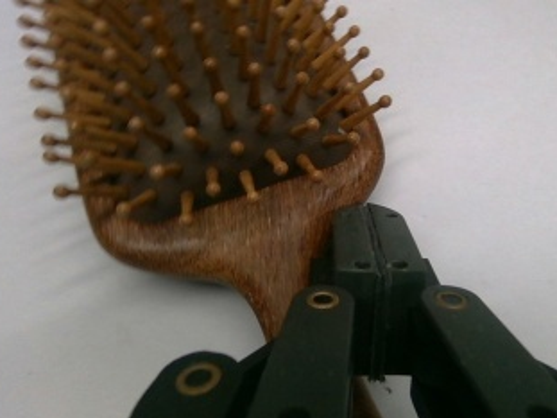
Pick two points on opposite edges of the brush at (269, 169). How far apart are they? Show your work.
Physical size: about 6.9 cm
Endpoints: (76, 169), (380, 169)
Apparent size = 380 - 76 = 304 px
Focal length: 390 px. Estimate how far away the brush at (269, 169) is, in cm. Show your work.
Distance = focal length * physical size / apparent size = 390 * 6.9 / 304 = 8.9 cm
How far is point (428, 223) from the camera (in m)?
0.119
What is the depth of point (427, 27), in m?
0.146
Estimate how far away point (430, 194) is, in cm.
12.2
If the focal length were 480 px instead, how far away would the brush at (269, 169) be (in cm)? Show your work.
Distance = focal length * physical size / apparent size = 480 * 6.9 / 304 = 10.9 cm
